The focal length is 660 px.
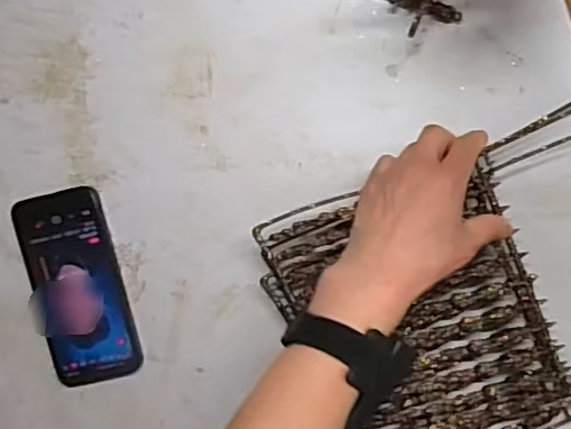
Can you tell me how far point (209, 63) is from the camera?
0.561 metres

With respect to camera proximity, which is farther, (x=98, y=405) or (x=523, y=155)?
(x=98, y=405)

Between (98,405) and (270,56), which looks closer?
(270,56)

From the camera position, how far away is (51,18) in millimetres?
579

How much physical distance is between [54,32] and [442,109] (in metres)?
0.331

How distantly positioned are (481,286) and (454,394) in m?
0.093

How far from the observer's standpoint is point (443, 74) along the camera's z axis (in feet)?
1.681

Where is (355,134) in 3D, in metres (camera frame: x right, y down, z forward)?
(0.058, -0.067, 0.540)

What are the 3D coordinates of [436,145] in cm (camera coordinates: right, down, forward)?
(11.0, -5.0, 46.6)

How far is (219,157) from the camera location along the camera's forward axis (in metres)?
0.566

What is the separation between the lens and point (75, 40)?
578 mm

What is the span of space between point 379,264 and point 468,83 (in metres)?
0.188

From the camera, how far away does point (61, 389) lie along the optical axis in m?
0.629

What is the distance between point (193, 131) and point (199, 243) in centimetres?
9.5

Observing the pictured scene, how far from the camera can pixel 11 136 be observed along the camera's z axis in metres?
0.608

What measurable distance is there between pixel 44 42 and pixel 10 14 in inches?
1.62

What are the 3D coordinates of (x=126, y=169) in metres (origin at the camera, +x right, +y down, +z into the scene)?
(-0.134, -0.039, 0.585)

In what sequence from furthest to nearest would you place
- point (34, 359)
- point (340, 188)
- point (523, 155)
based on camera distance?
point (34, 359) → point (340, 188) → point (523, 155)

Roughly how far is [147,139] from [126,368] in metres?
0.200

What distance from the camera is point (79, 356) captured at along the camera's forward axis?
60.7 cm

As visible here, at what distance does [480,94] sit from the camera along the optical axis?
20.03 inches

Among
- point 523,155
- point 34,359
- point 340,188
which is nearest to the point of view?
point 523,155

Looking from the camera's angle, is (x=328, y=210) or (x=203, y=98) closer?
(x=328, y=210)
